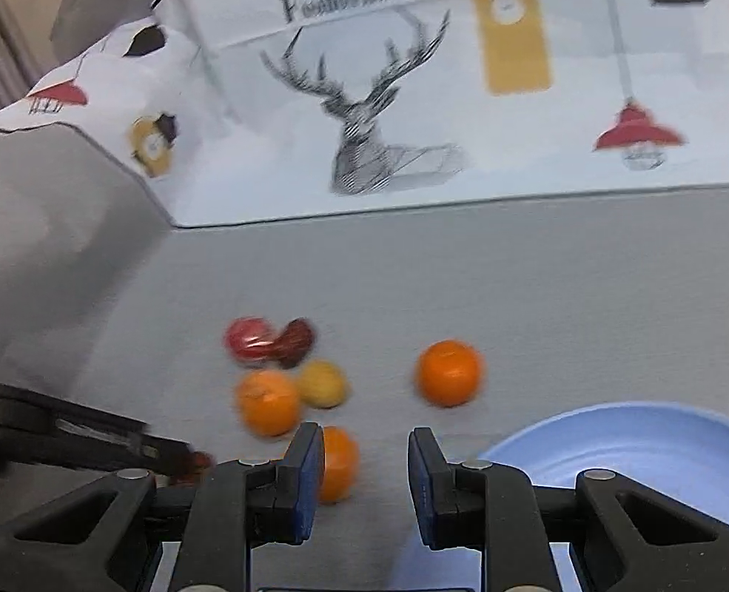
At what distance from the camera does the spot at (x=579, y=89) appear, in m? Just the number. 0.445
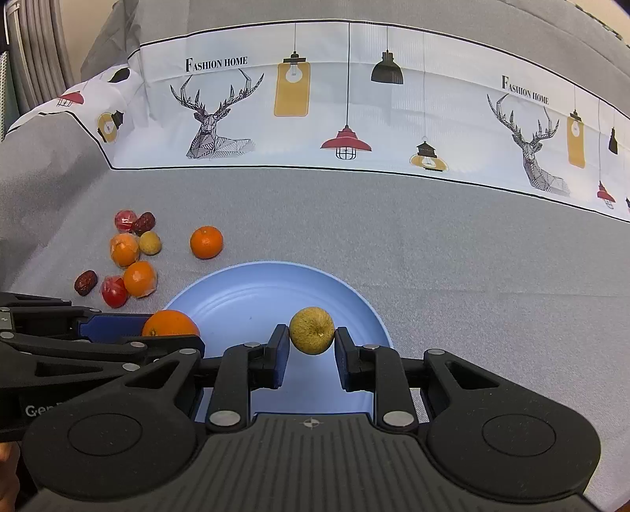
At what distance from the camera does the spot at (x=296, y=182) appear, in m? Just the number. 0.401
